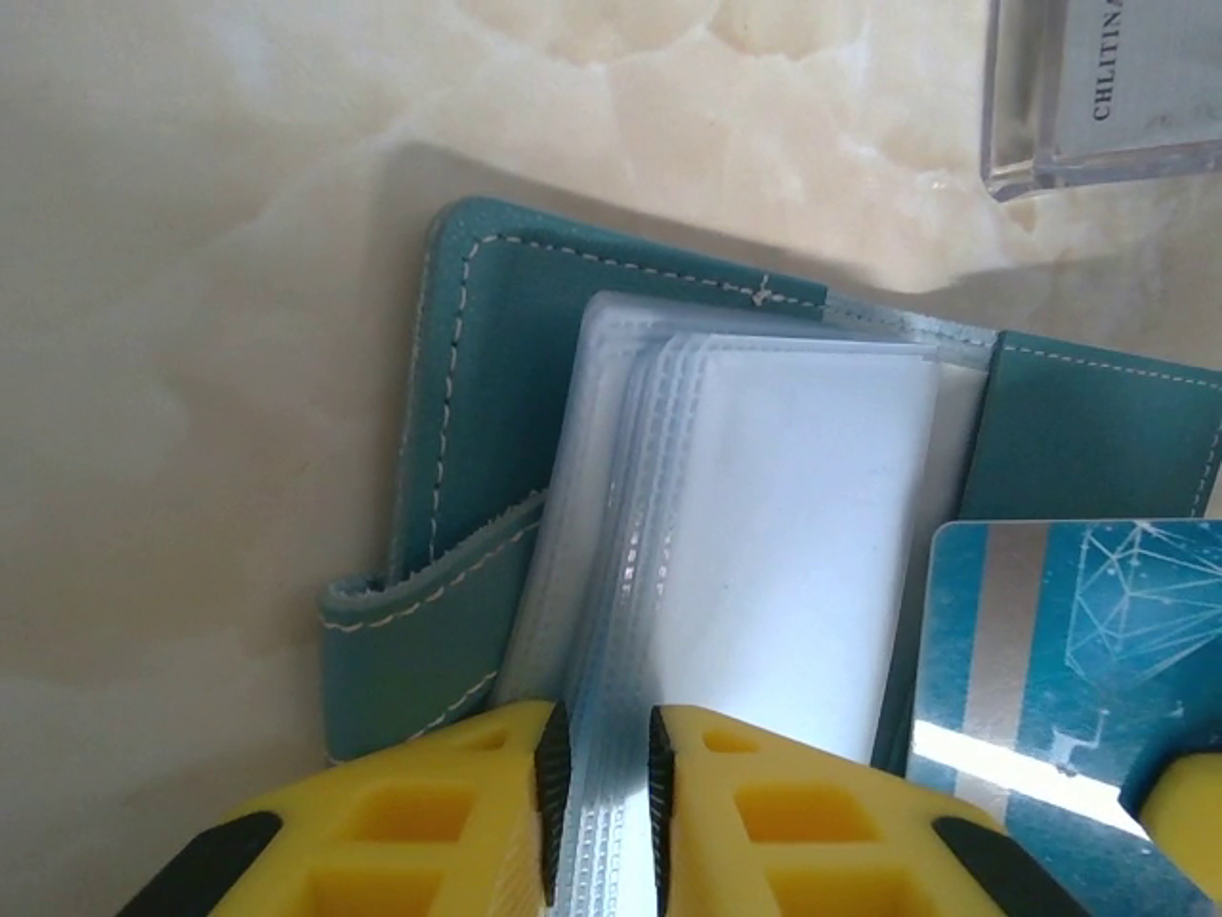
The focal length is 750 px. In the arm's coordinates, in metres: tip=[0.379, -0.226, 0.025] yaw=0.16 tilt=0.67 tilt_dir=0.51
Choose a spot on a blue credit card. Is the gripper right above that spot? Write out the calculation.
Blue credit card: pixel (1072, 673)
Where the gripper would land: (604, 739)
Offset right in the picture ≈ 0.071 m
Offset up in the picture ≈ -0.002 m
Picture right, in the arm's axes = (cos(yaw), sin(yaw)) = (cos(0.16), sin(0.16)) = (0.987, 0.159)
Picture up, in the arm's axes = (-sin(yaw), cos(yaw)) = (-0.159, 0.987)
Move = offset right × picture right + offset up × picture up = 0.071 × (0.987, 0.159) + (-0.002) × (-0.159, 0.987) = (0.070, 0.009) m
Goal = tip + move = (0.379, -0.226) + (0.070, 0.009) = (0.449, -0.217) m
Distance to move = √(0.070² + 0.009²) = 0.071 m
Lined up (within 0.02 m)? 0.071 ≥ 0.02, so no
